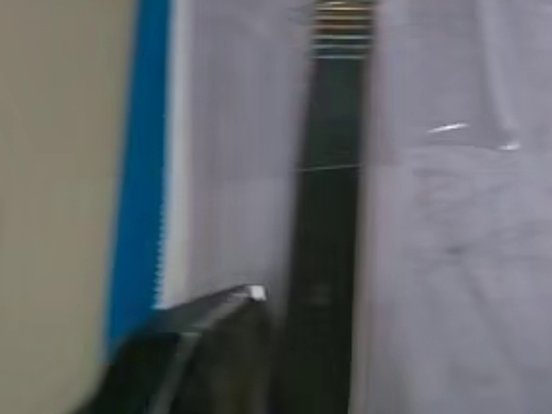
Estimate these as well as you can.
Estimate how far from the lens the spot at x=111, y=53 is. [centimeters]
14.2 centimeters
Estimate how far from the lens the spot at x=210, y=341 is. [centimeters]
9.4 centimeters
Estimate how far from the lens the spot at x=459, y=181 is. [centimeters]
11.4 centimeters
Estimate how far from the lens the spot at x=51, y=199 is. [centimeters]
12.7 centimeters
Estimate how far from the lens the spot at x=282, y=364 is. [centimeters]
10.1 centimeters
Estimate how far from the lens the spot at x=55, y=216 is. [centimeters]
12.5 centimeters
